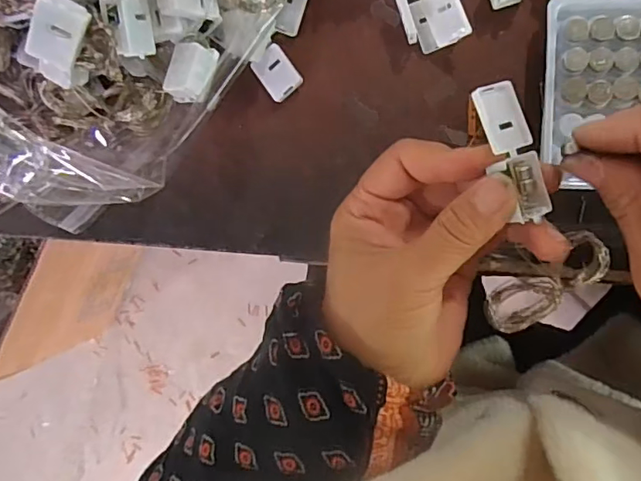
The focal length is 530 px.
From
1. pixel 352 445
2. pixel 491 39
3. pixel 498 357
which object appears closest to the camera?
pixel 352 445

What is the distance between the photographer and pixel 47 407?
116.4 cm

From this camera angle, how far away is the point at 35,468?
118.5 cm

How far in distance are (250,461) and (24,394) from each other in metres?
1.101

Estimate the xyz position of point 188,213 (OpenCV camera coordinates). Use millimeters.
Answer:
(-75, -16, 307)

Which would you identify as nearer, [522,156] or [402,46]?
[522,156]

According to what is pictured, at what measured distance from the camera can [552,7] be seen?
25.0cm

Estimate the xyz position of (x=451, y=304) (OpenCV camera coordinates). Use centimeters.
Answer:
(6.2, 2.9, 24.9)

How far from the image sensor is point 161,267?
1082mm

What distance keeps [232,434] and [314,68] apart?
0.190 m

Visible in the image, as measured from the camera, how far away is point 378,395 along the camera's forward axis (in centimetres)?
21.8

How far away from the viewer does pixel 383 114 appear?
0.933ft

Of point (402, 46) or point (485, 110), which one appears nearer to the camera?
point (485, 110)

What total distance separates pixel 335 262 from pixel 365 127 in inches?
3.37

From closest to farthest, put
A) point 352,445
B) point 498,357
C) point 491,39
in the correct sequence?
point 352,445, point 491,39, point 498,357

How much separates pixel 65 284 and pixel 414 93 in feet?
2.448

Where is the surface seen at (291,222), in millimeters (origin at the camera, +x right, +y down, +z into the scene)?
(-16, -11, 299)

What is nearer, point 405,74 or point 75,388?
point 405,74

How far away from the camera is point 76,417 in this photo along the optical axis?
1.167 metres

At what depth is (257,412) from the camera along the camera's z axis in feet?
0.806

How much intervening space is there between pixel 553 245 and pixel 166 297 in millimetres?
992

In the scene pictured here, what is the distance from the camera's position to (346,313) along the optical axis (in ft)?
0.745

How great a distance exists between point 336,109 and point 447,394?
155 mm
